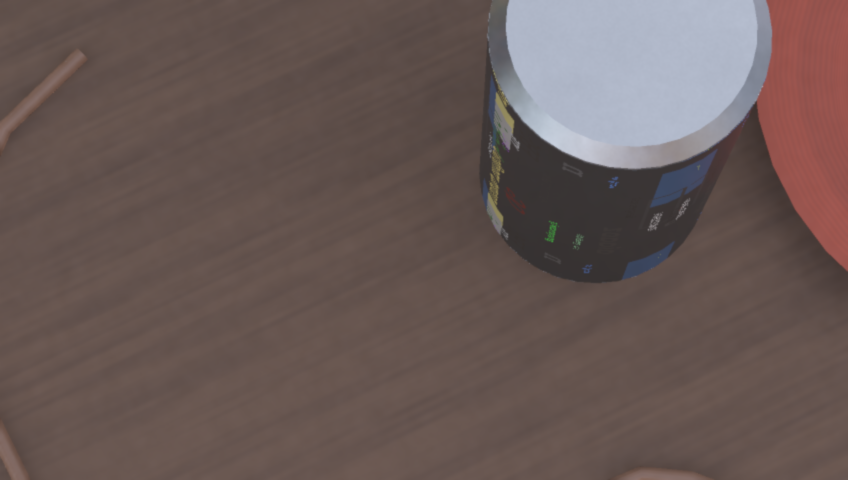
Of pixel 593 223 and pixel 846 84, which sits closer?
pixel 593 223

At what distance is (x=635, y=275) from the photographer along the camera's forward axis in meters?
0.543

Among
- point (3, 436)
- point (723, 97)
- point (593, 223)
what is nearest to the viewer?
point (723, 97)

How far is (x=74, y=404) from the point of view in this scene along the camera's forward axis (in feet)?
1.775

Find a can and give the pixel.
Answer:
(613, 124)

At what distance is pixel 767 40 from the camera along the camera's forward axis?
0.440 metres

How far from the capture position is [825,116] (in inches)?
21.61

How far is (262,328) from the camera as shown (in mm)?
546

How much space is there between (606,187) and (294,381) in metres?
0.133

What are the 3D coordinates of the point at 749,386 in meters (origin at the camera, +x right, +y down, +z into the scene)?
(0.093, 0.042, 0.540)

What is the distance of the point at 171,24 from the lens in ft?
1.869

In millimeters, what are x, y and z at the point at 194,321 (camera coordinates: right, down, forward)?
(-66, 23, 547)

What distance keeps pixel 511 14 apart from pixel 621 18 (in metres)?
0.025

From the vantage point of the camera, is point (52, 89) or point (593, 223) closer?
point (593, 223)

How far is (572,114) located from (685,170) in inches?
1.27

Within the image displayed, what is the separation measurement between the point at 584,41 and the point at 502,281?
0.414 ft

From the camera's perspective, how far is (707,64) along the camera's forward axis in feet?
1.430

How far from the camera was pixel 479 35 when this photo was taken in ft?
1.863
